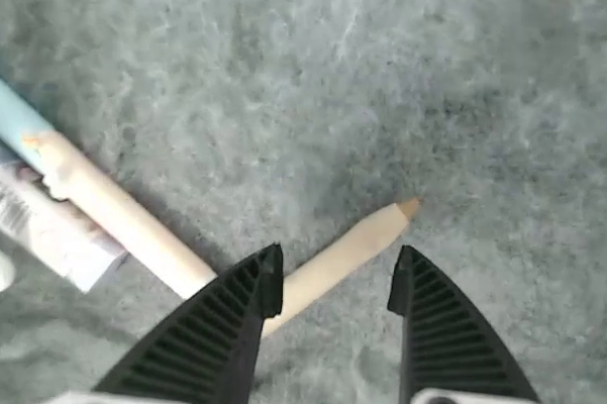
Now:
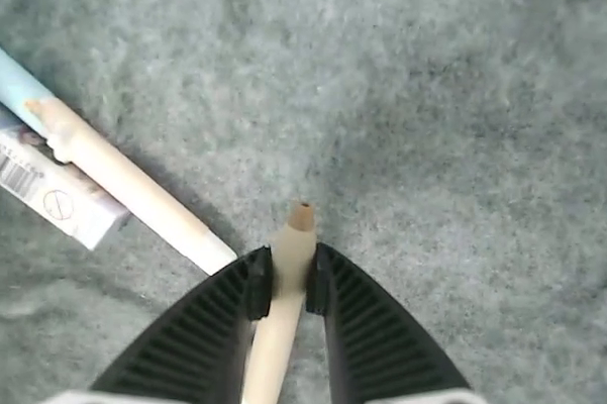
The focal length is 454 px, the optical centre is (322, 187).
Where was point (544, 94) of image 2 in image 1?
[567, 135]
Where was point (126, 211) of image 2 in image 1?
[124, 251]
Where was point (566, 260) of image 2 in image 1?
[590, 310]
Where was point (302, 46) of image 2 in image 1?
[313, 83]
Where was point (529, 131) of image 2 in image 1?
[551, 174]
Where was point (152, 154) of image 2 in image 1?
[154, 190]
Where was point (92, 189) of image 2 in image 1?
[89, 228]
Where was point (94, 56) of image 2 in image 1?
[97, 90]
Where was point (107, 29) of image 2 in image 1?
[112, 63]
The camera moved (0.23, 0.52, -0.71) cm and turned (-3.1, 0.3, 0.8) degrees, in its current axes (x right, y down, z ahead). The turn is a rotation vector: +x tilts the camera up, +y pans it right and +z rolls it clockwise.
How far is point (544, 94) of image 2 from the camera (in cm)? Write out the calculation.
In image 1: (567, 135)
Lens distortion: small
With the camera's turn undone = (567, 135) rotated by (3.1, -0.3, -0.8) degrees = (565, 107)
Shift in x = 565 - 544 = 21 px
Pixels from centre = 565 - 322 = 243 px
Depth = (focal length * move right - pixels from centre * move ahead) / shift = (454 * 0.23 - 243 * (-0.71)) / 21 = (104.42 - (-172.53)) / 21 = 276.95 / 21 = 13.2 cm
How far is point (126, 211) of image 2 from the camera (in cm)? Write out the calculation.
In image 1: (124, 251)
Lens distortion: small
With the camera's turn undone = (124, 251) rotated by (3.1, -0.3, -0.8) degrees = (123, 229)
Shift in y = 229 - 211 = 18 px
Pixels from centre = 229 - 187 = 42 px
Depth = (focal length * move down - pixels from centre * move ahead) / shift = (454 * 0.52 - 42 * (-0.71)) / 18 = (236.08 - (-29.82)) / 18 = 265.9 / 18 = 14.8 cm
